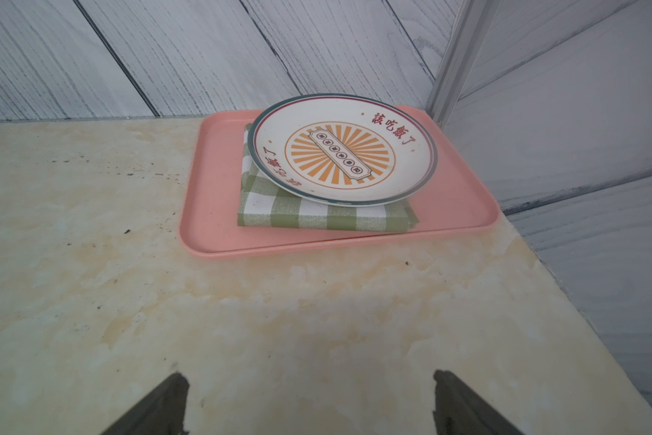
L/R offset to the pink tray near x=453, y=205 from the tips? Roughly is fine.

Right: 0.15 meters

Teleop check — nudging the hand 0.1 meters forward, would it still be short of the pink tray near x=453, y=205? Reply YES or NO.

YES

